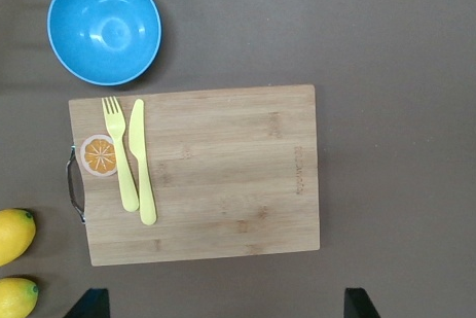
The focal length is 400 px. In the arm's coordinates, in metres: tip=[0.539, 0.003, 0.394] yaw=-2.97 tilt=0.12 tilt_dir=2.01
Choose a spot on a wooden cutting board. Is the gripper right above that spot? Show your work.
Wooden cutting board: at (232, 156)
Spot straight below the gripper: (236, 136)
Error right in the image ≈ -0.006 m
Error up in the image ≈ -0.028 m
Image right, in the arm's axes = (cos(yaw), sin(yaw)) = (cos(-2.97), sin(-2.97)) = (-0.985, -0.171)
Image up, in the arm's axes = (-sin(yaw), cos(yaw)) = (0.171, -0.985)
Move = error right × image right + error up × image up = -0.006 × (-0.985, -0.171) + (-0.028) × (0.171, -0.985) = (0.001, 0.029) m
New position = tip + move = (0.539, 0.003) + (0.001, 0.029) = (0.540, 0.032) m
Length of the move = √(0.001² + 0.029²) = 0.029 m
Lined up (within 0.02 m)? 0.029 ≥ 0.02, so no
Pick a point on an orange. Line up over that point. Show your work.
Orange: at (98, 151)
Spot straight below the gripper: (236, 136)
Error right in the image ≈ -0.187 m
Error up in the image ≈ -0.016 m
Image right, in the arm's axes = (cos(yaw), sin(yaw)) = (cos(-2.97), sin(-2.97)) = (-0.985, -0.171)
Image up, in the arm's axes = (-sin(yaw), cos(yaw)) = (0.171, -0.985)
Move = error right × image right + error up × image up = -0.187 × (-0.985, -0.171) + (-0.016) × (0.171, -0.985) = (0.181, 0.048) m
New position = tip + move = (0.539, 0.003) + (0.181, 0.048) = (0.720, 0.051) m
Length of the move = √(0.181² + 0.048²) = 0.187 m
Lined up to begin with (within 0.02 m)? 0.187 ≥ 0.02, so no
